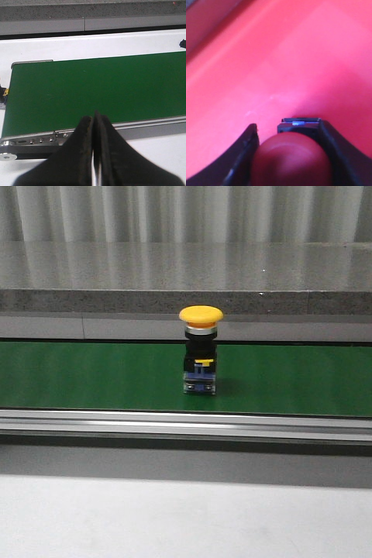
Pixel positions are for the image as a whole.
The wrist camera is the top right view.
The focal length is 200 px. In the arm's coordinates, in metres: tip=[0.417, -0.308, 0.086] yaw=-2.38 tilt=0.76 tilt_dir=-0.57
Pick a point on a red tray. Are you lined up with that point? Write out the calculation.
Red tray: at (320, 50)
Spot straight below the gripper: (291, 137)
Gap right in the image ~ 0.019 m
Gap up in the image ~ 0.083 m
Image right, in the arm's axes = (cos(yaw), sin(yaw)) = (cos(-2.38), sin(-2.38)) = (-0.724, -0.690)
Image up, in the arm's axes = (-sin(yaw), cos(yaw)) = (0.690, -0.724)
Move = gap right * image right + gap up * image up = 0.019 * (-0.724, -0.690) + 0.083 * (0.690, -0.724) = (0.044, -0.073) m
Target = tip + move = (0.417, -0.308) + (0.044, -0.073) = (0.461, -0.381) m
Distance to move = sqrt(0.044**2 + (-0.073)**2) = 0.085 m
Lined up (within 0.02 m)? 0.085 >= 0.02, so no
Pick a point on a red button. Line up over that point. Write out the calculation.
Red button: at (293, 159)
Spot straight below the gripper: (291, 137)
Gap right in the image ~ 0.007 m
Gap up in the image ~ -0.011 m
Image right, in the arm's axes = (cos(yaw), sin(yaw)) = (cos(-2.38), sin(-2.38)) = (-0.724, -0.690)
Image up, in the arm's axes = (-sin(yaw), cos(yaw)) = (0.690, -0.724)
Move = gap right * image right + gap up * image up = 0.007 * (-0.724, -0.690) + (-0.011) * (0.690, -0.724) = (-0.013, 0.003) m
Target = tip + move = (0.417, -0.308) + (-0.013, 0.003) = (0.404, -0.305) m
Distance to move = sqrt((-0.013)**2 + 0.003**2) = 0.013 m
Lined up before the move (within 0.02 m)? 0.013 < 0.02, so yes
